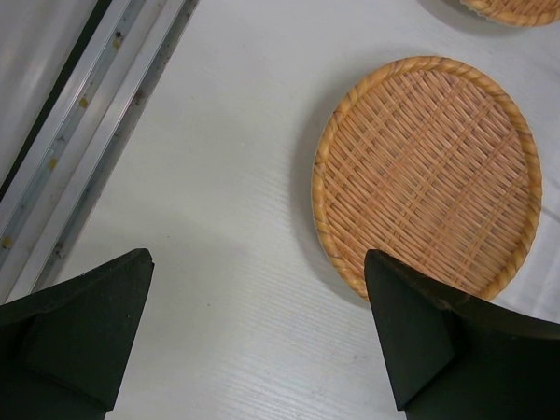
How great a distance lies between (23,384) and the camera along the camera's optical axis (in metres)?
0.071

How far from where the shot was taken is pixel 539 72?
288 millimetres

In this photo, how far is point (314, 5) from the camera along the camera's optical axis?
0.797 ft

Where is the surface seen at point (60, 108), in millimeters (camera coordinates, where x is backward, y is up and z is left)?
(-245, 69, 149)

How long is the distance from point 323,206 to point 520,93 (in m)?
0.192

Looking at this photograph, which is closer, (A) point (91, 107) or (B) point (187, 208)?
(B) point (187, 208)

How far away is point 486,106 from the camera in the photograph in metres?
0.257

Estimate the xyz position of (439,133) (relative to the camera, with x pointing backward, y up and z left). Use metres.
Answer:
(-0.251, 0.052, -0.109)

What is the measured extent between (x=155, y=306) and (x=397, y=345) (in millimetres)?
155

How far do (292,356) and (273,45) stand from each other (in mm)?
203

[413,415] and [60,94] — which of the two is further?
[60,94]

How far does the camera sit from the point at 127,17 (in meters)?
0.251

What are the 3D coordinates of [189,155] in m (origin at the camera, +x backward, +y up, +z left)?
(-0.224, 0.033, 0.056)

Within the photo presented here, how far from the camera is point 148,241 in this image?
218mm

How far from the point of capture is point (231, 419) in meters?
0.228

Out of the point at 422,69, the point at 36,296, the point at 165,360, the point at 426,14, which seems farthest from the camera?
the point at 426,14

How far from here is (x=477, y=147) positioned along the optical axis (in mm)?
259

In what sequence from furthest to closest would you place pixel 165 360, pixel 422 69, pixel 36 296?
pixel 422 69, pixel 165 360, pixel 36 296

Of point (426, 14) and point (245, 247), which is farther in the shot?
point (426, 14)

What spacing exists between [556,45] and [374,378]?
29.4cm

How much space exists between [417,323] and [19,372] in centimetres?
9.2

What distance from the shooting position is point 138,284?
0.435 feet

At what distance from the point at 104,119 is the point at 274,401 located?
0.213 m
